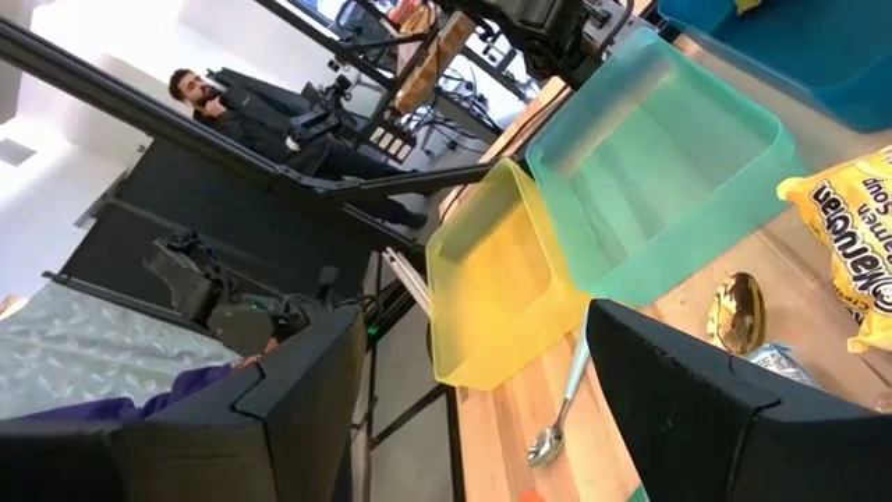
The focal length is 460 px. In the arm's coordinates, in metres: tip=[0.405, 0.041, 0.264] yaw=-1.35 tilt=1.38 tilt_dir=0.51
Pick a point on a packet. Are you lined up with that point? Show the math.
Packet: at (841, 197)
Going straight down, the gripper lands: below the image
Error right in the image ~ 0.074 m
Error up in the image ~ 0.152 m
Image right, in the arm's axes = (cos(yaw), sin(yaw)) = (cos(-1.35), sin(-1.35)) = (0.219, -0.976)
Image up, in the arm's axes = (-sin(yaw), cos(yaw)) = (0.976, 0.219)
Move = error right * image right + error up * image up = 0.074 * (0.219, -0.976) + 0.152 * (0.976, 0.219) = (0.165, -0.039) m
Target = tip + move = (0.405, 0.041) + (0.165, -0.039) = (0.570, 0.002) m
Length of the move = sqrt(0.165**2 + (-0.039)**2) = 0.170 m
Lined up (within 0.02 m)? 0.170 >= 0.02, so no
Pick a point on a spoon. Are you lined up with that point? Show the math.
Spoon: at (544, 451)
Going straight down, the gripper lands: below the image
Error right in the image ~ -0.222 m
Error up in the image ~ 0.126 m
Image right, in the arm's axes = (cos(yaw), sin(yaw)) = (cos(-1.35), sin(-1.35)) = (0.219, -0.976)
Image up, in the arm's axes = (-sin(yaw), cos(yaw)) = (0.976, 0.219)
Move = error right * image right + error up * image up = -0.222 * (0.219, -0.976) + 0.126 * (0.976, 0.219) = (0.074, 0.244) m
Target = tip + move = (0.405, 0.041) + (0.074, 0.244) = (0.479, 0.285) m
Length of the move = sqrt(0.074**2 + 0.244**2) = 0.255 m
Lined up (within 0.02 m)? 0.255 >= 0.02, so no
